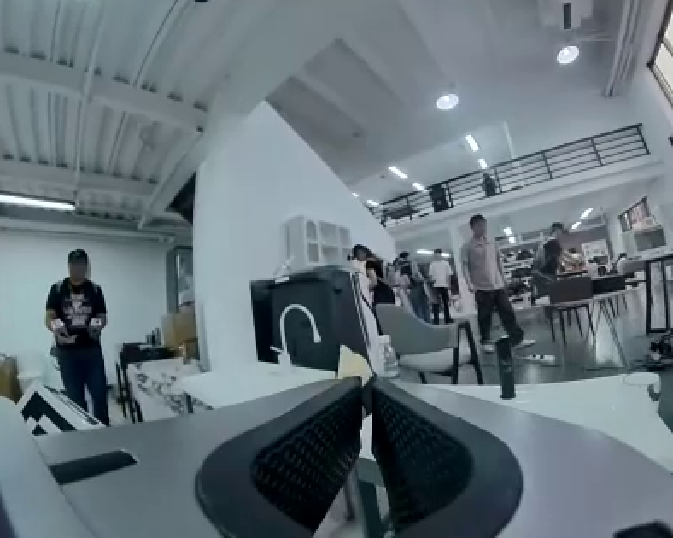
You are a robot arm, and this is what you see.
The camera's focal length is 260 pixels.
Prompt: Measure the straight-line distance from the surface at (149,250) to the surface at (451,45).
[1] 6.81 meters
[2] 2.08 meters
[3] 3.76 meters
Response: 1

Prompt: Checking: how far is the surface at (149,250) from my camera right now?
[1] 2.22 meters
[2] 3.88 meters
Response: 2

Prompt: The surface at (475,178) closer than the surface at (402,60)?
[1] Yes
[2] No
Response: 2

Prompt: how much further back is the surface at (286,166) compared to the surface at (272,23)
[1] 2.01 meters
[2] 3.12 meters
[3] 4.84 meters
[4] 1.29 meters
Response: 1

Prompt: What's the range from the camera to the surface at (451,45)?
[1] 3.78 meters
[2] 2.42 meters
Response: 1

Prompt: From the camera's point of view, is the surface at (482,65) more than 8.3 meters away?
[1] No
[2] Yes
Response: 1

